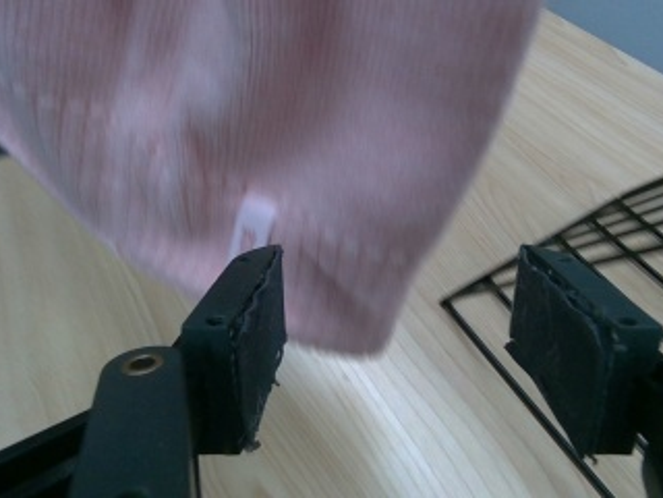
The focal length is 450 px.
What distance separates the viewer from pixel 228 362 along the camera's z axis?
7.1 cm

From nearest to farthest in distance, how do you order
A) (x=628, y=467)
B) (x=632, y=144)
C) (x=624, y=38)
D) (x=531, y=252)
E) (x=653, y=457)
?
1. (x=653, y=457)
2. (x=531, y=252)
3. (x=628, y=467)
4. (x=632, y=144)
5. (x=624, y=38)

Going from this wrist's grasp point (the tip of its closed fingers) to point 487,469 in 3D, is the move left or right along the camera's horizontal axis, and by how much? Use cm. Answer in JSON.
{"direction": "right", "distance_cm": 5.9}

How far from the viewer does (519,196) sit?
31.6cm

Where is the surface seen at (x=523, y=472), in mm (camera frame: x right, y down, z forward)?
(93, 108, 211)

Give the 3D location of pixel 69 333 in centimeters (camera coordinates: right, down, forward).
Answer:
(-14.8, 4.8, 26.6)

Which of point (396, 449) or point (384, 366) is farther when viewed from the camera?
point (384, 366)

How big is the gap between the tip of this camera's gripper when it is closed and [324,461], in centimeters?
14.6

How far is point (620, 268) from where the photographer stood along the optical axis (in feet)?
0.904

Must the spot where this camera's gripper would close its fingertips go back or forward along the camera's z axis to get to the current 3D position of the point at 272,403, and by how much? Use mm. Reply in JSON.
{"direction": "forward", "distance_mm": 126}

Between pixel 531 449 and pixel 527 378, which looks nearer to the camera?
pixel 531 449

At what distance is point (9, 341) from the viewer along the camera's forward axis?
0.864 ft

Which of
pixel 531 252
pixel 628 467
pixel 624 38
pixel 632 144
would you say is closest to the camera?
pixel 531 252

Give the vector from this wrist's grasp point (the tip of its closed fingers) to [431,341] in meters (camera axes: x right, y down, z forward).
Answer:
(0.041, 0.046, 0.143)

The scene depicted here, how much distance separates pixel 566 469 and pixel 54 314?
290 mm

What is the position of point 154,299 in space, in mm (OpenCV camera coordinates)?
(-105, 30, 277)

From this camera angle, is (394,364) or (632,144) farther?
(632,144)

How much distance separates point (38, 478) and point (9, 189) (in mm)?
337

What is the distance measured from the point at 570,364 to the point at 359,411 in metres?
0.171

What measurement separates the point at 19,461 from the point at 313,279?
0.329 ft

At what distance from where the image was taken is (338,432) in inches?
8.95

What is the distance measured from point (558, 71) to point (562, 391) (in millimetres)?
414

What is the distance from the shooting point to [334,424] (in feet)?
0.754

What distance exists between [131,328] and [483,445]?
20.3 cm

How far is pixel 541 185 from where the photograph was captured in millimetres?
321

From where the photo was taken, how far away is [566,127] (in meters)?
0.358

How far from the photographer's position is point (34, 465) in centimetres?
6.5
